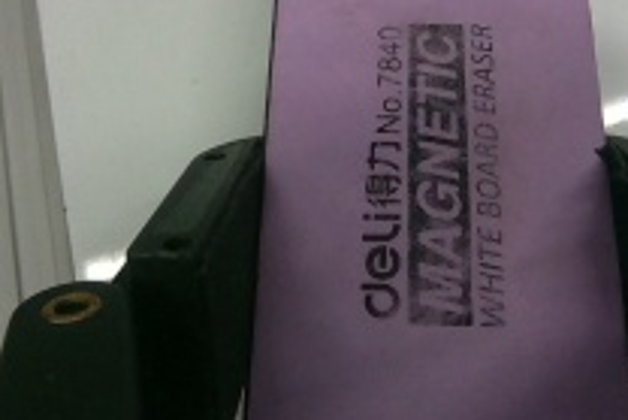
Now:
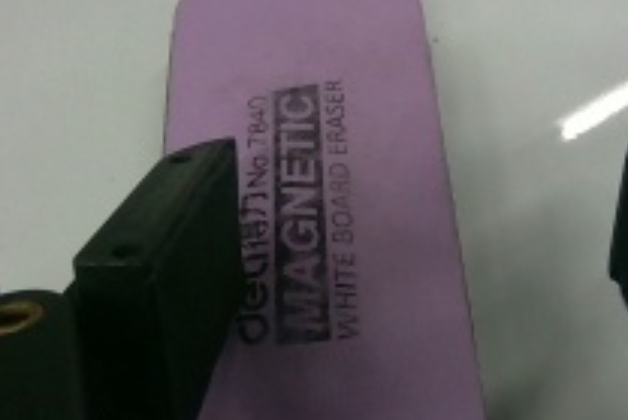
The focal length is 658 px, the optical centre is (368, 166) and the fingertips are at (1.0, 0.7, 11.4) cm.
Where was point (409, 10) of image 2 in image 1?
out of view
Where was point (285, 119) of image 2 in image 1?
[423, 60]
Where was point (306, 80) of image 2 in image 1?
[449, 18]
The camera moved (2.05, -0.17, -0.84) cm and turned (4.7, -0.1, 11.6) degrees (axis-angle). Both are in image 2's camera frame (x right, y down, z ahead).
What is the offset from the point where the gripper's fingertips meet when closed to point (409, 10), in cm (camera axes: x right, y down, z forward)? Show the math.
In image 1: out of view, so can't triangulate
Depth ≈ 12.5 cm
Right of the camera = (x - centre x) * depth / focal length = (409 - 368) * 12.5 / 658 = 0.8 cm
Down from the camera = (y - centre y) * depth / focal length = (10 - 166) * 12.5 / 658 = -3.0 cm
Offset = (right, down, depth) - fingertips = (0.8, -3.0, 12.5) - (1.0, 0.7, 11.4) = (-0.2, -3.7, 1.1) cm
Between the fingers? no
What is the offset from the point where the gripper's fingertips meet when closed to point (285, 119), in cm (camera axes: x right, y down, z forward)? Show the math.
In image 1: (423, 60)
Lens distortion: small
Corrected for the turn = (423, 60) rotated by (-4.7, 0.1, -11.6) degrees = (407, 106)
Disparity in x = 407 - 285 = 122 px
Pixels from centre = 407 - 368 = 39 px
Depth = (focal length * move right - pixels from centre * move ahead) / disparity = (658 * 2.05 - 39 * (-0.84)) / 122 = (1348.9 - (-32.76)) / 122 = 1381.66 / 122 = 11.3 cm
Right of the camera = (x - centre x) * depth / focal length = (285 - 368) * 11.3 / 658 = -1.4 cm
Down from the camera = (y - centre y) * depth / focal length = (119 - 166) * 11.3 / 658 = -0.8 cm
Offset = (right, down, depth) - fingertips = (-1.4, -0.8, 11.3) - (1.0, 0.7, 11.4) = (-2.4, -1.5, -0.1) cm
Between the fingers? maybe
